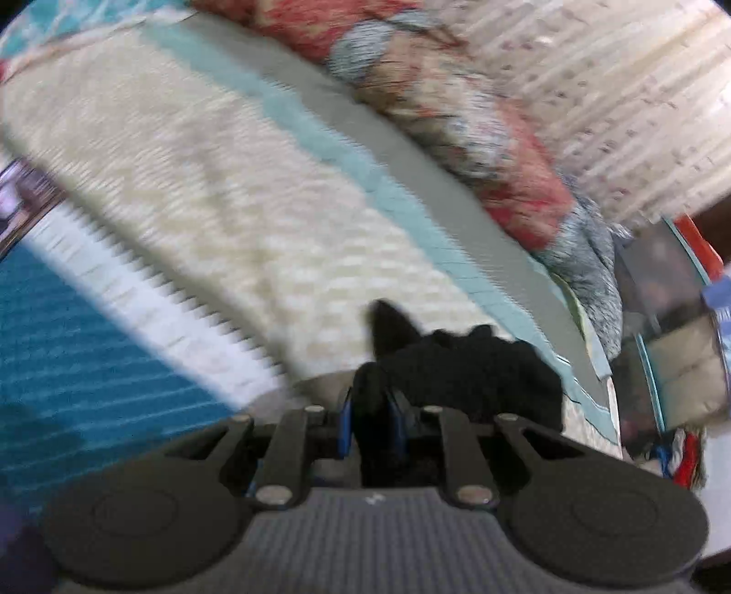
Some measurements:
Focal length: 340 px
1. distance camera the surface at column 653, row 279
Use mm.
Around 995 mm
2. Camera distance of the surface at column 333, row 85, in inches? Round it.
Around 19 in
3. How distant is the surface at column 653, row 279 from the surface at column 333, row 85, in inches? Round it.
Around 51 in
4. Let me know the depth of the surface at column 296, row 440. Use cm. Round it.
Around 8 cm
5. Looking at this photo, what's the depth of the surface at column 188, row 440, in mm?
Around 75 mm
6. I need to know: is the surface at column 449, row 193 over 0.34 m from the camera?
Yep
